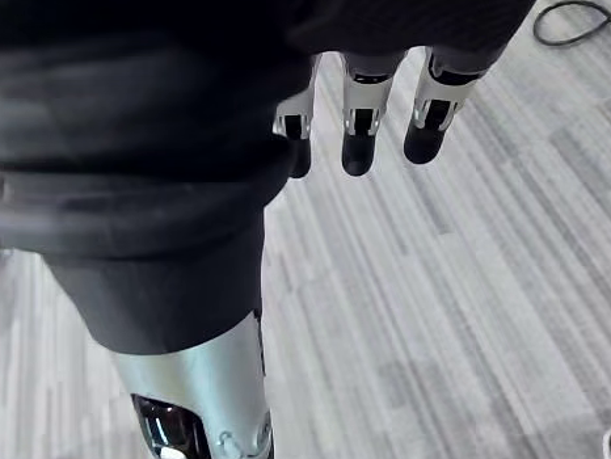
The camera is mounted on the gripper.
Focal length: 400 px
Operator: Using depth, how far is the floor @ (479, 325) from the spot at (438, 454)? I need it in inches.
Robot: Straight line: 7.6 inches.
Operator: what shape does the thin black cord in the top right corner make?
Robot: a loop, roughly oval
Operator: The spot at (88, 394) vs the spot at (438, 454), which is nearer the lens?
Robot: The spot at (438, 454), by the look of it.
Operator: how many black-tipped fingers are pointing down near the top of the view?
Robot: three
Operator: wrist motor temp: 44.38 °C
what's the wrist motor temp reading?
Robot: 44.38 °C
Operator: How far is the spot at (513, 209) from me, looking through this camera? I need it in inches.
Robot: Approximately 24.4 inches.
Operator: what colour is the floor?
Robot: light grey
Operator: How far does the floor @ (479, 325) lie from the point of view of this shot? I need it in inches.
Robot: The floor @ (479, 325) sits about 23.0 inches away.
